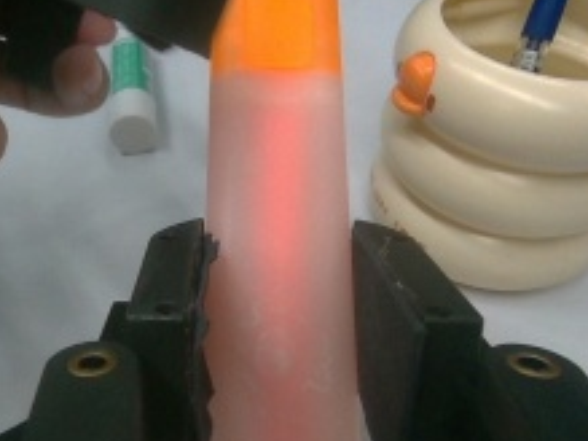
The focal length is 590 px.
hey which is further back, point (57, 221) or point (471, 82)
point (57, 221)

Using depth, how far is point (471, 82) from point (559, 47)? Roughly is fine.
3 inches

So how far away from us is point (272, 186) in this picture? Roughly is fine.
3 inches

For this image, is the camera closer to point (387, 178) or not, when compared with point (149, 332)? Yes or no?
no

Can you tell how far point (559, 47) is from the camera? Roughly is fine.
10 inches

how far is point (154, 176) from point (149, 332) in real life
Roughly is fine.
10 inches

